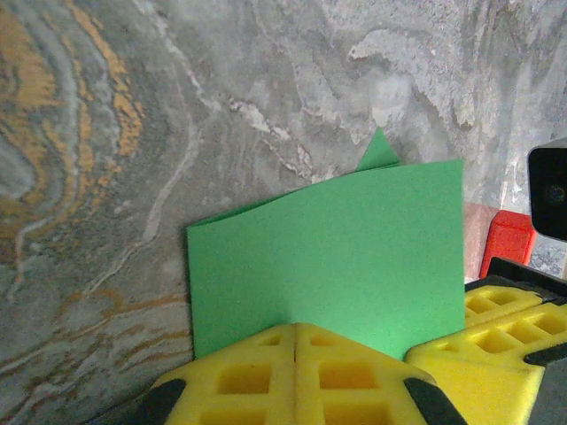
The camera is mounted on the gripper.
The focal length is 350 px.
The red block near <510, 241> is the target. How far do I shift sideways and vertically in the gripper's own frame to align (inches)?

Right: 6.9 in, down: 2.7 in

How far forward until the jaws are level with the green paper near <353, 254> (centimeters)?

1.2 cm

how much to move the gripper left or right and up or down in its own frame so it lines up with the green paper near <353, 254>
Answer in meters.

Right: 0.016 m, up: 0.021 m

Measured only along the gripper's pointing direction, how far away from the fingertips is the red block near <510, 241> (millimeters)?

173 mm

